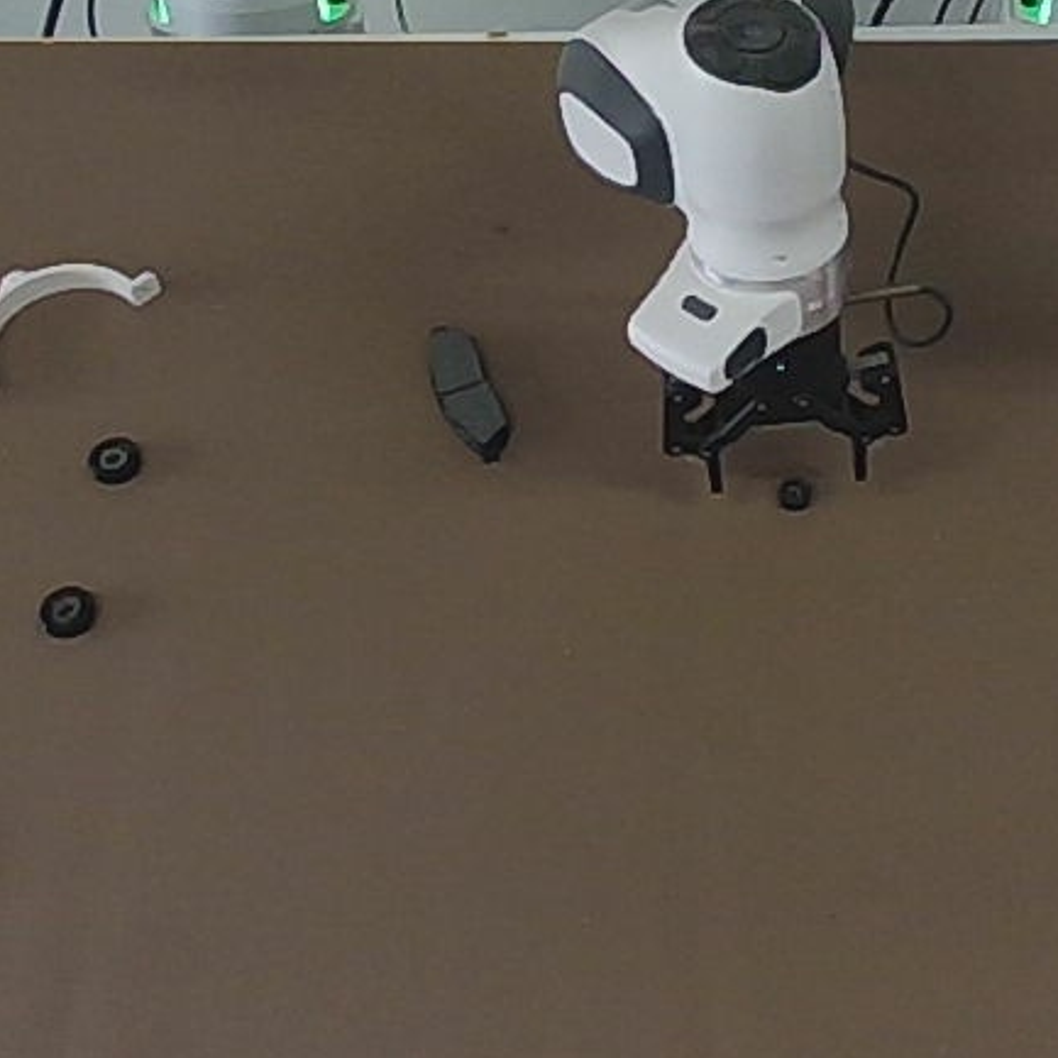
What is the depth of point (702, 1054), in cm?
79.4
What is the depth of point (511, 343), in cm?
106.5
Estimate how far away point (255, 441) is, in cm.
101.4
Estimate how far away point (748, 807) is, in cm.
87.5
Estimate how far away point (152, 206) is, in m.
1.13
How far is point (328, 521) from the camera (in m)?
0.98
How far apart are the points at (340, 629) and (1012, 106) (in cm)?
66.1
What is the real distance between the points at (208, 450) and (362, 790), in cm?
26.5
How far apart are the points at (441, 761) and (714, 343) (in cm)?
30.9
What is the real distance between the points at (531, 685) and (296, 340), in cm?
31.3
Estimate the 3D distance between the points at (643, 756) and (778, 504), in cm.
19.1
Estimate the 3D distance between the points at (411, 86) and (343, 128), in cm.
6.7
